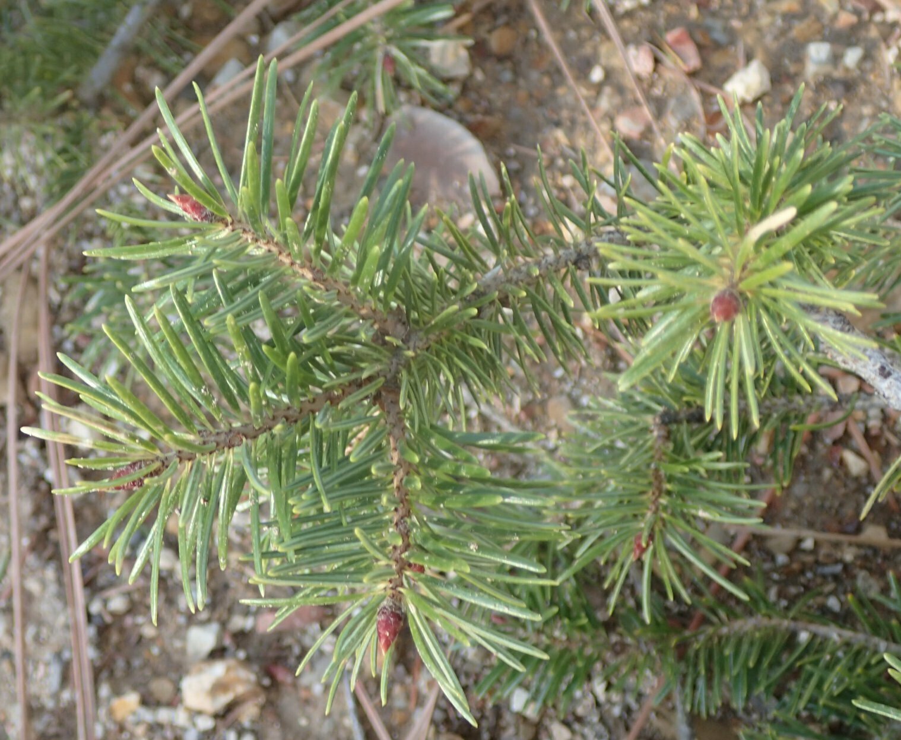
Prompt: Need to know the nearer one: the lichen-covered branch at (511, 284) or the red-brown bud scale at (389, 623).
Response: red-brown bud scale

Prompt: Does the brown woody stem at (398, 486) fall at a range of less than 16 inches from the camera?
Response: Yep.

Prompt: How far is point (227, 414) from me, looking through this camera (inches)? Round it. Number only.
Response: 6

Prompt: Camera-to-point (807, 175) range (inches)? Round it. Number only.
Response: 6

Prompt: How far does the camera sit from point (368, 568) (inches)? Round it. Number only.
Response: 6

Prompt: Now find how far the lichen-covered branch at (511, 284) is from the brown woody stem at (398, 486). (Unit: inches) Round it. Number only.
Response: 2

Prompt: Quick sanity check: point (252, 439) more than 4 inches out from the camera?
Response: Yep.

